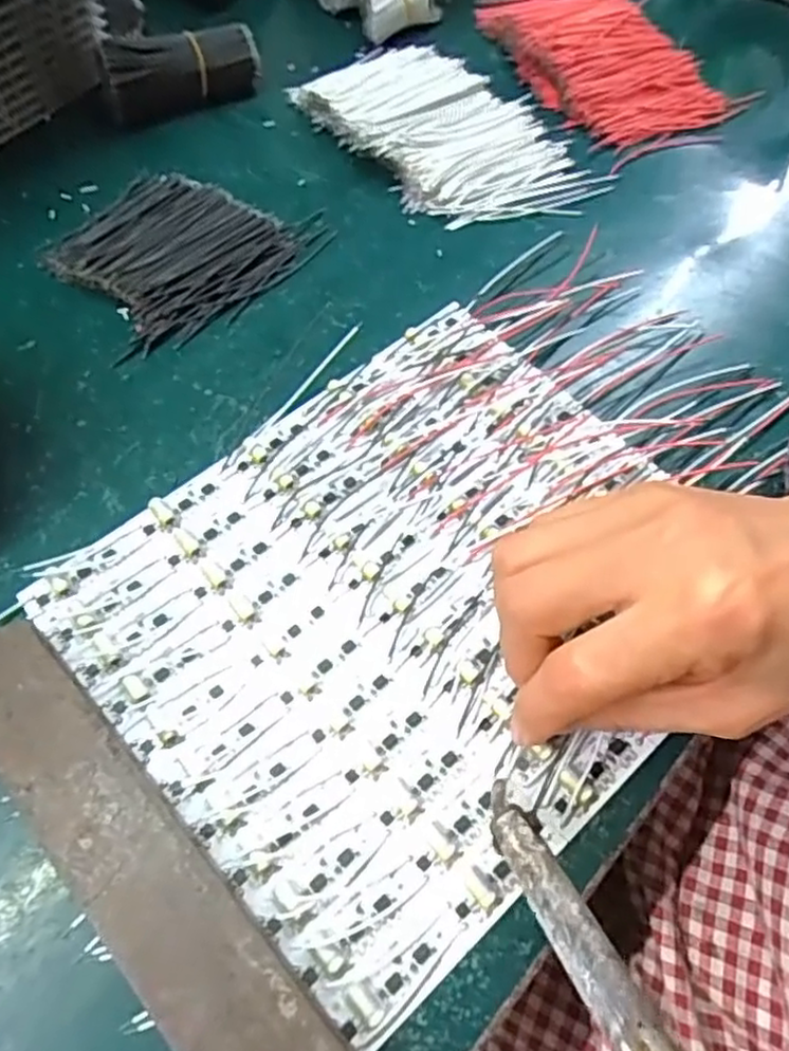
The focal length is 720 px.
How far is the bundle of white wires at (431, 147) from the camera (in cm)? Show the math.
Opposite edges: (288, 89), (615, 178)
Actual size ≈ 19.1 cm
Apparent size = √((615 - 288)² + (178 - 89)²) = 339 px
Distance from the camera = focal length × actual size / apparent size = 720 × 19.1 / 339 = 40.6 cm
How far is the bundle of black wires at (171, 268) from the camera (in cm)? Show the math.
Opposite edges: (119, 363), (321, 214)
Actual size ≈ 12.7 cm
Apparent size = √((321 - 119)² + (363 - 214)²) = 251 px
Distance from the camera = focal length × actual size / apparent size = 720 × 12.7 / 251 = 36.4 cm
